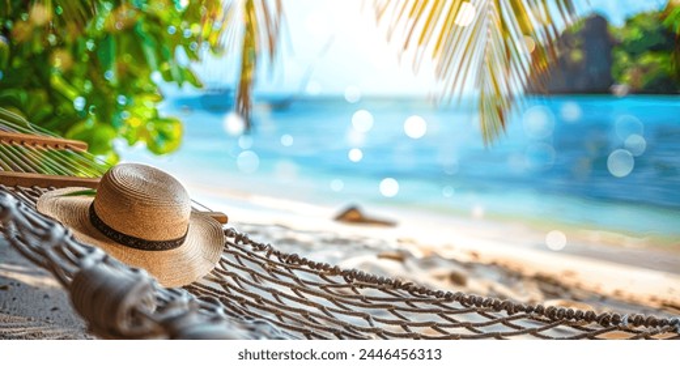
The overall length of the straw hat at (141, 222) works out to 0.34 m.
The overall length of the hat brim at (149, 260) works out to 0.35 m.
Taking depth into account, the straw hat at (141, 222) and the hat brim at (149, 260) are 0.07 m apart.
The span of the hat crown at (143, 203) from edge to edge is 0.18 m.
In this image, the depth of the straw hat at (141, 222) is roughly 2.14 m.
